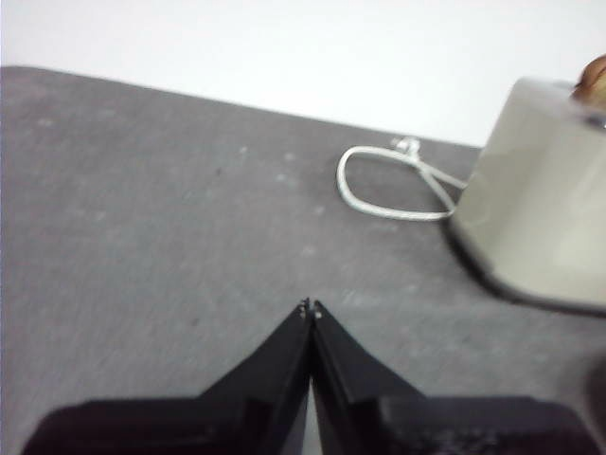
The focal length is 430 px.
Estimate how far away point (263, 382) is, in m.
0.084
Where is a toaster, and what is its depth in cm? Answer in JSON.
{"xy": [540, 199], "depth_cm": 36.5}
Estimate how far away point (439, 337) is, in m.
0.350
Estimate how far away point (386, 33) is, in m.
0.724
